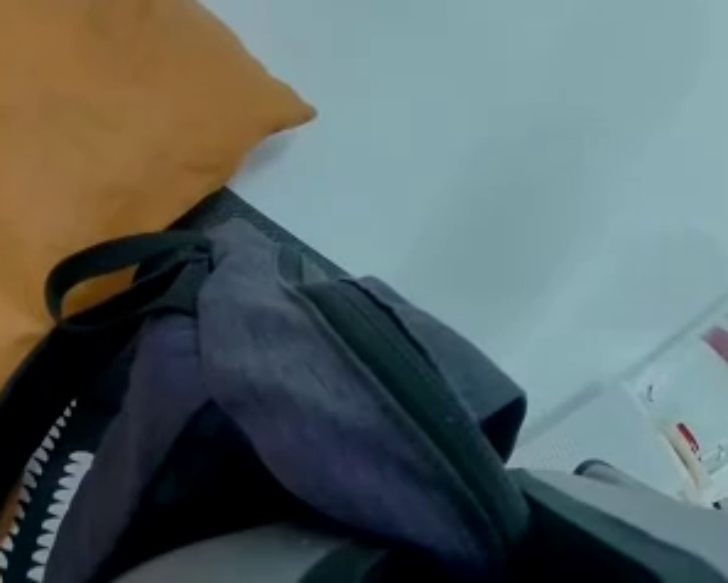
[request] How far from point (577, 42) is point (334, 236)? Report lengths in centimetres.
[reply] Just about 39.5 centimetres.
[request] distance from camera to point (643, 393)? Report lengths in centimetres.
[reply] 72.6 centimetres.
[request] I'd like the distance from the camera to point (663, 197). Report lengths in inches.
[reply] Somewhere near 19.1 inches.
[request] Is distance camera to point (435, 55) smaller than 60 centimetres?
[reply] yes
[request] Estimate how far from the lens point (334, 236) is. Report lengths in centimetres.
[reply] Looks like 49.3 centimetres.
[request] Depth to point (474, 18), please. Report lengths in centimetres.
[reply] Looks like 33.9 centimetres.
